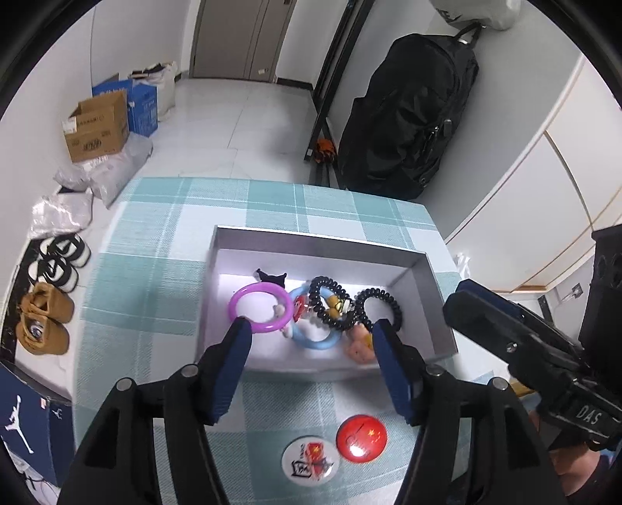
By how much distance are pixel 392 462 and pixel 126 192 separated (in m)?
0.396

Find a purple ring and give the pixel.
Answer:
(261, 312)

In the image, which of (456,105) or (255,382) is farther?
(456,105)

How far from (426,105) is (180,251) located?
441 millimetres

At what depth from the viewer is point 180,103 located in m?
1.203

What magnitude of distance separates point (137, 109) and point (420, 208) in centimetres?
119.3

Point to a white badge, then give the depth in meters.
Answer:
[310,458], 0.131 meters

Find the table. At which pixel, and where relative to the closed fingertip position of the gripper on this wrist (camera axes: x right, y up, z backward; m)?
[155, 272], offset (-0.139, 0.028, -0.053)

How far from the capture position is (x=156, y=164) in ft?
2.715

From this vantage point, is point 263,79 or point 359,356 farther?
point 263,79

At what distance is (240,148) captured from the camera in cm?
103.1

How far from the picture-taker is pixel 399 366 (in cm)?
7.8

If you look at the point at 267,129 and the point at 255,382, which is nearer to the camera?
the point at 255,382

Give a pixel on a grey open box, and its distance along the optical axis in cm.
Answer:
(318, 242), 18.1 cm

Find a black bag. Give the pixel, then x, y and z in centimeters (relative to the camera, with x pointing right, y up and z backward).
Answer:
(408, 116), at (17.9, 27.2, -35.2)

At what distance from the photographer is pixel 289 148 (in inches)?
44.36

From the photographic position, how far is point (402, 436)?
0.519ft

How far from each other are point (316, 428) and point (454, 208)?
467 mm

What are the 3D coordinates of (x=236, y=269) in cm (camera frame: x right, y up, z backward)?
(-6.3, -0.4, -19.8)

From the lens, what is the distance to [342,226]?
0.924 feet

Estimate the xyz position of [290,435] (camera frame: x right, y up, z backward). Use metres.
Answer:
(-0.015, -0.126, -0.144)

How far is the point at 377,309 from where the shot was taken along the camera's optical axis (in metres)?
0.225

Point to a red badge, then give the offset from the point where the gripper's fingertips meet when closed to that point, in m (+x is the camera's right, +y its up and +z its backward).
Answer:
(361, 433), offset (0.040, -0.096, -0.019)
